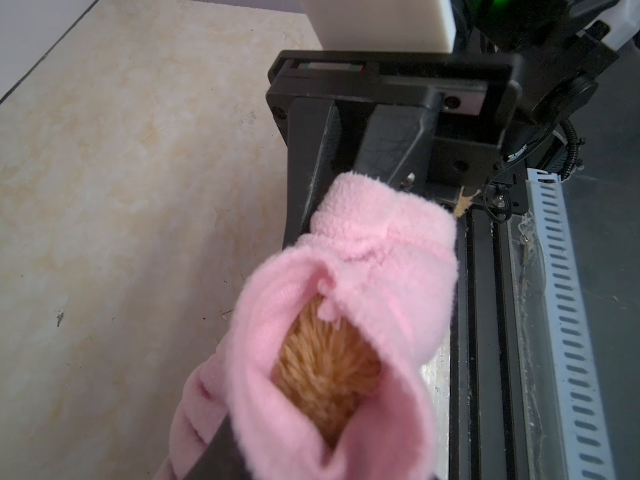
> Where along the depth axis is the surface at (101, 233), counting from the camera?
0.320 m.
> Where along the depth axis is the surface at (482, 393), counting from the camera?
0.268 m.
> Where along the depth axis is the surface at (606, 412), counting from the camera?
0.261 m.
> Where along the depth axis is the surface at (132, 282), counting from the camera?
0.298 m.
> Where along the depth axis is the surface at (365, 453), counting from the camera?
0.060 m.
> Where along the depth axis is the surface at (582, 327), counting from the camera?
0.289 m.
